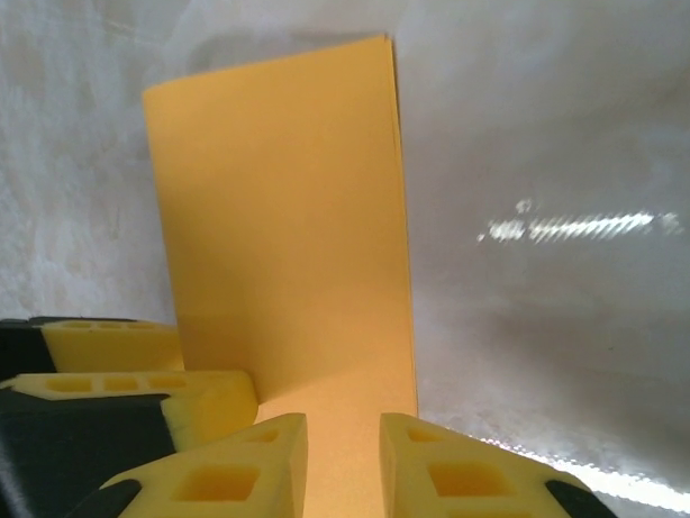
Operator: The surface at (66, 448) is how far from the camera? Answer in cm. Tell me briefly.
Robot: Relative to the camera, the surface at (66, 448) sits at a depth of 9.2 cm.
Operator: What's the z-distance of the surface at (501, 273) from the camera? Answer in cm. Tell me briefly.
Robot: From the viewpoint of this photo, the surface at (501, 273) is 10.5 cm away.
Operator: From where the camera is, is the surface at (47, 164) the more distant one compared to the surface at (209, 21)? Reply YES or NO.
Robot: YES
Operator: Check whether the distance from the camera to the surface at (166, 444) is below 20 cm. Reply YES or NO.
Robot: YES
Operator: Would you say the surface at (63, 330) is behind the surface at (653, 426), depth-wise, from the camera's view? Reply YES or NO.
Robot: YES
